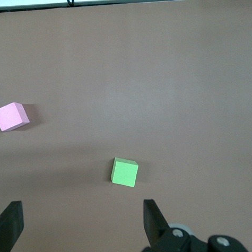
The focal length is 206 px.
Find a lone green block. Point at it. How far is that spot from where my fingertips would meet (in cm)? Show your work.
Where the fingertips would meet: pixel (83, 202), depth ≈ 16.4 cm
Lone green block: pixel (124, 172), depth ≈ 54.4 cm
Ahead = object depth - fingertip depth = 54.4 - 16.4 = 38.0 cm
Right of the fingertips ≈ 8.4 cm
Down from the fingertips ≈ 5.7 cm
Straight-line distance = sqrt(ahead^2 + right^2 + down^2) = sqrt(38.0^2 + 8.4^2 + 5.7^2) = 39.3 cm
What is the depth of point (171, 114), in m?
0.60
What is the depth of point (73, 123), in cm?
60.4
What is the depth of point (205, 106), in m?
0.60
